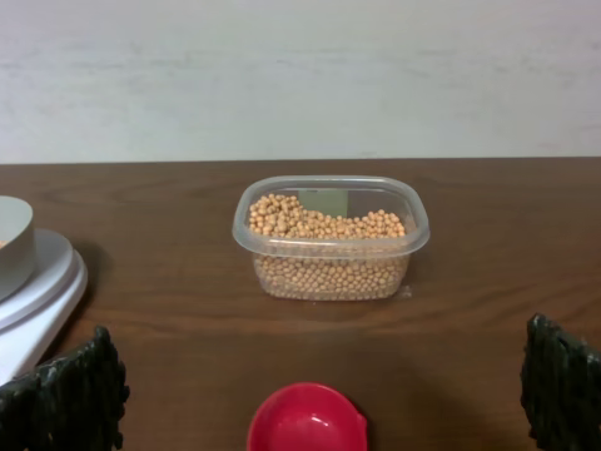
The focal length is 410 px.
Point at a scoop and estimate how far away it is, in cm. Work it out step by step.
Location: (307, 420)
Edges: (254, 416), (362, 416)
Apparent size = 362 − 254 = 108 px
Actual size ≈ 6.0 cm
Depth = focal length × actual size / apparent size = 410 × 6.0 / 108 = 22.8 cm
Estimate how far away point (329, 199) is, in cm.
39.5
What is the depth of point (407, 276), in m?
0.380
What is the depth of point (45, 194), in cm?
52.7
